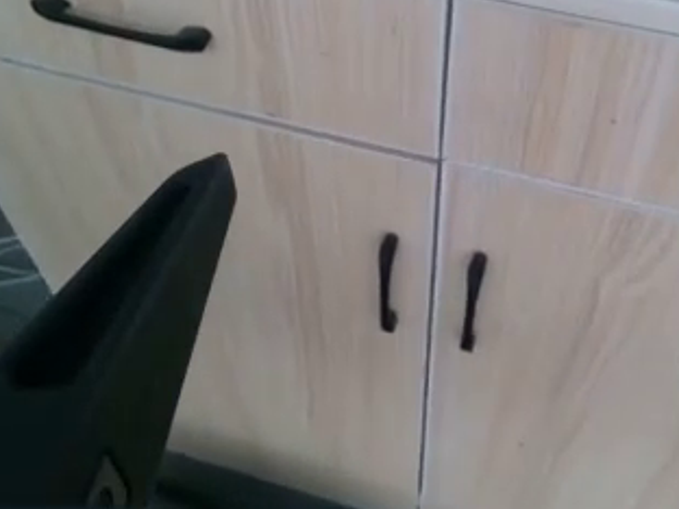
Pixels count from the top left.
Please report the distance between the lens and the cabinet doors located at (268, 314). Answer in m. about 0.732 metres
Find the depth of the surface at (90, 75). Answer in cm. about 54.0 centimetres
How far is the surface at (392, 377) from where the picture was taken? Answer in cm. about 75.1 centimetres
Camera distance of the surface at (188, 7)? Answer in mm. about 455 millimetres
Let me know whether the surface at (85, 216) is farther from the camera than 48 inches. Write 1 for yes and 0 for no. 0
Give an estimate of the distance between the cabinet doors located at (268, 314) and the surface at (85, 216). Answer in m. about 0.191 metres
